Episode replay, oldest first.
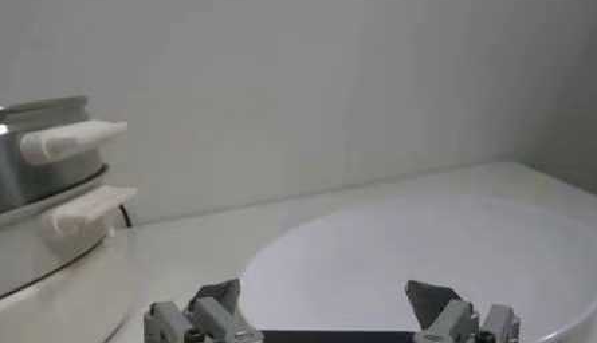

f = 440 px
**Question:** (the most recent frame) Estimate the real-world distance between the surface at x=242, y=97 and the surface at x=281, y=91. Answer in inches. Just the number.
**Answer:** 2.5

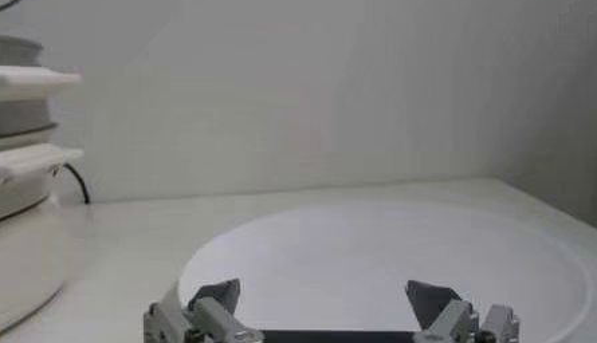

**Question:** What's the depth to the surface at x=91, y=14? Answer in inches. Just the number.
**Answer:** 25.9

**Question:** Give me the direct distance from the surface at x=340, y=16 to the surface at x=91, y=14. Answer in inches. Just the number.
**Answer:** 14.5

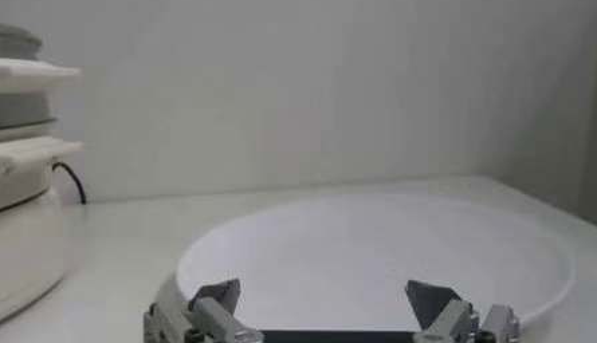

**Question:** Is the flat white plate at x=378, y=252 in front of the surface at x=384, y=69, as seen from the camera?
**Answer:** yes

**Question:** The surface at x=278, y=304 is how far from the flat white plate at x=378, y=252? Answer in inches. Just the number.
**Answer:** 5.2

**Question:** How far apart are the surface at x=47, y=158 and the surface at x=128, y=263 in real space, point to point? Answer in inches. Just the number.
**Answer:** 6.1

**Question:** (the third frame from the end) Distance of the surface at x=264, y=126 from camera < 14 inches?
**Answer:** no

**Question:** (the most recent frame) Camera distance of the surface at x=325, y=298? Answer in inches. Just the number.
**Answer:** 13.5

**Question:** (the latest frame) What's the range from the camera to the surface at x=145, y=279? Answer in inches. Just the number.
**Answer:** 16.1

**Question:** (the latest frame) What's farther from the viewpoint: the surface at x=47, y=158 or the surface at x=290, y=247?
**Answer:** surface at x=290, y=247

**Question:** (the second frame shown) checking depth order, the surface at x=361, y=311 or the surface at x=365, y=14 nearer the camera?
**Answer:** surface at x=361, y=311

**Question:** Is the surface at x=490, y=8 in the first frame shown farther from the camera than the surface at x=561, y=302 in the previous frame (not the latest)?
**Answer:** yes

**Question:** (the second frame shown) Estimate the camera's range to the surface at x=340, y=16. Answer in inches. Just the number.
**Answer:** 26.2

